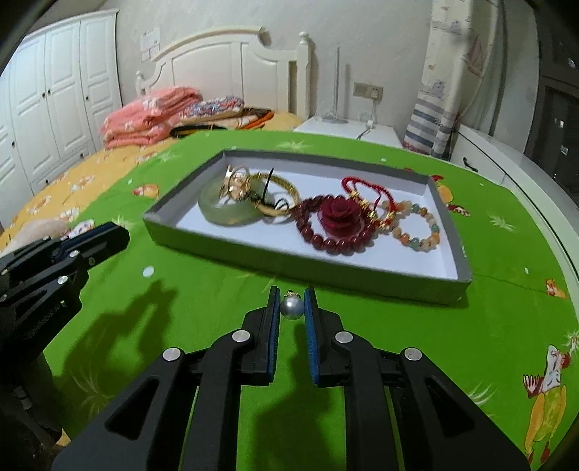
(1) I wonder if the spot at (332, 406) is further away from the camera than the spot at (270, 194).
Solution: no
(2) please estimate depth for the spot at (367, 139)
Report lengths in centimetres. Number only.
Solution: 90.4
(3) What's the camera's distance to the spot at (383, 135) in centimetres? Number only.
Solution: 98.2
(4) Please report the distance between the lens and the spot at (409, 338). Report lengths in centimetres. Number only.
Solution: 13.1
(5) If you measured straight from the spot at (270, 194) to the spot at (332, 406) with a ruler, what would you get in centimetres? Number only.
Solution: 21.9
